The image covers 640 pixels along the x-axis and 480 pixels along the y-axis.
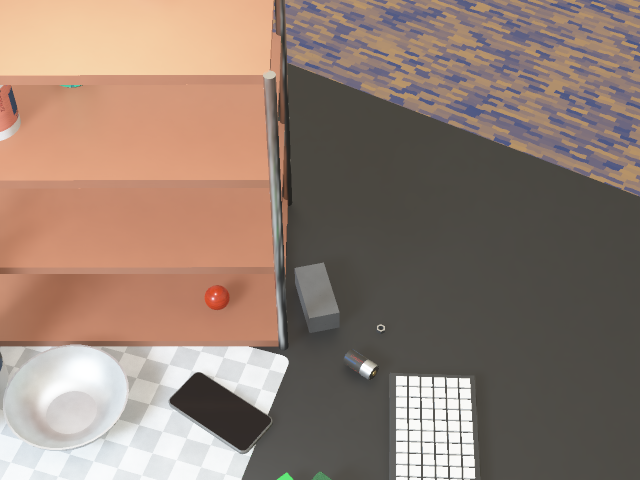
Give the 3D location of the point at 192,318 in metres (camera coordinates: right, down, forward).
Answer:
(-0.201, 0.124, 1.736)

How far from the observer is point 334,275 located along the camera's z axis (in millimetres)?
1813

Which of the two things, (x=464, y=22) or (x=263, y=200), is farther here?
(x=464, y=22)

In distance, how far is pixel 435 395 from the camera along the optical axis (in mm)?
1637

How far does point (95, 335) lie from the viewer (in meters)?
1.715

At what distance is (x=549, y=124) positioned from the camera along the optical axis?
9.869 ft

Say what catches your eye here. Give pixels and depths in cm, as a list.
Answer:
- phone (220, 412): 162.9 cm
- ball (217, 297): 171.8 cm

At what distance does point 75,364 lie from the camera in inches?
65.70

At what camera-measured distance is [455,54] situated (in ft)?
10.525

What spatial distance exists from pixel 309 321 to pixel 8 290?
1.618ft

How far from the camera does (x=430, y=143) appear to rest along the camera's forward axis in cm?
202.0

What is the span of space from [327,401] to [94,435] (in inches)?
13.62

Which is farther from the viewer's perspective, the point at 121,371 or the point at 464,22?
the point at 464,22

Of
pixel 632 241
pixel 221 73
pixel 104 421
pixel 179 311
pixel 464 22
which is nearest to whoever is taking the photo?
pixel 221 73

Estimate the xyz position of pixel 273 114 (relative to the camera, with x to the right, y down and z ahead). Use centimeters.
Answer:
(-5.7, -15.3, 134.3)

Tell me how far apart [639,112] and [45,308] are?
1.902 m

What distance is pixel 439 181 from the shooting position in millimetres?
1955
